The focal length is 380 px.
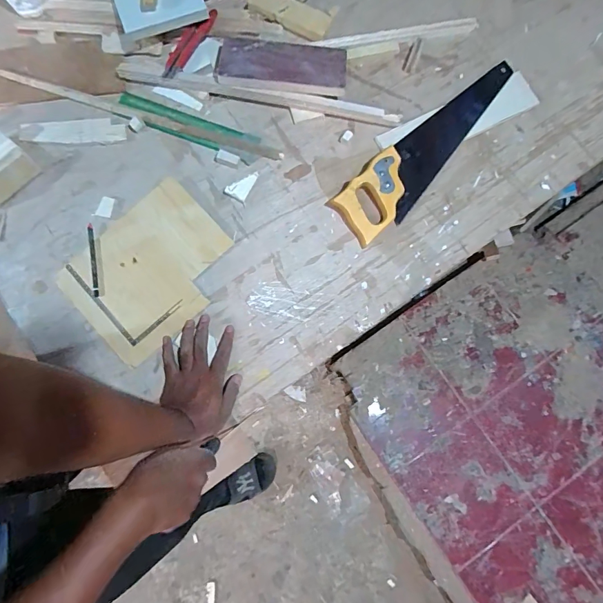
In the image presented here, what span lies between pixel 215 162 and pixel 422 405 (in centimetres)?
90.9

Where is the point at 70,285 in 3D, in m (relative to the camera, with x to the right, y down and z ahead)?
(-0.369, -0.026, 0.612)

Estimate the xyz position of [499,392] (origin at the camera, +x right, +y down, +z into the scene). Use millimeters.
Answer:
(607, 279, 1181)

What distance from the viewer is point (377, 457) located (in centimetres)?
114.3

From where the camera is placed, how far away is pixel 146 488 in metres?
0.405

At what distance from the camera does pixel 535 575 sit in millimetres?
1071

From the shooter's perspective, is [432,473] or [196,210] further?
[432,473]

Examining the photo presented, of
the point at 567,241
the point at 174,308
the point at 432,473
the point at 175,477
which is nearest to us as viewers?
the point at 175,477

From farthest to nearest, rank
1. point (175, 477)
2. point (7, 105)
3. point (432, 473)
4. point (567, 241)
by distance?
point (567, 241)
point (432, 473)
point (7, 105)
point (175, 477)

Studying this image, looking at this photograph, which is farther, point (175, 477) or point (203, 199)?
point (203, 199)

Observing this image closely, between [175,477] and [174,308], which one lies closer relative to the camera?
[175,477]

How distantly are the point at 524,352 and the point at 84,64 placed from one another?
133.9cm

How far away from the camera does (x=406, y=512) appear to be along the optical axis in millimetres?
1122

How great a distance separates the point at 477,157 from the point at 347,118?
23.6 centimetres

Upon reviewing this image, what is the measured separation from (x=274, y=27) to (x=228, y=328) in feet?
1.791

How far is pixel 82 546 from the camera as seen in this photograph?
36.2cm

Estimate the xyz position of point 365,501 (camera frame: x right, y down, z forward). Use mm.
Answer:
(199, 623, 1200)

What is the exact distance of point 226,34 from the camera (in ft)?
2.223

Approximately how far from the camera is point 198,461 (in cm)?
47.4

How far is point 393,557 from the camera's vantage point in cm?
116.7

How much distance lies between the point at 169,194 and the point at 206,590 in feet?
3.811

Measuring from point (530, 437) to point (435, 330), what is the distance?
0.418 meters

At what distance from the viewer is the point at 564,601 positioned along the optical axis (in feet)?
3.495
